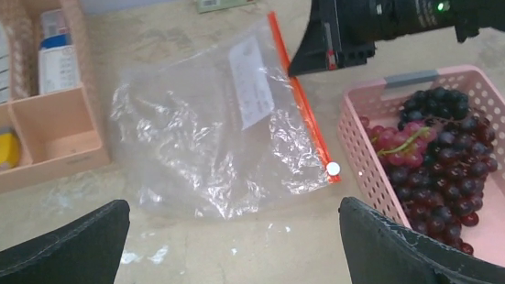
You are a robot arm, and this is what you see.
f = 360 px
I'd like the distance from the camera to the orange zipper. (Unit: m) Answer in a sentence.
It's roughly 0.461 m from the lens.
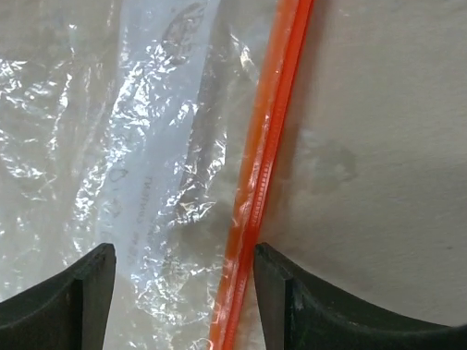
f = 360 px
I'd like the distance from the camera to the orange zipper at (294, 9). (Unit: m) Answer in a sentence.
It's roughly 0.137 m from the lens.
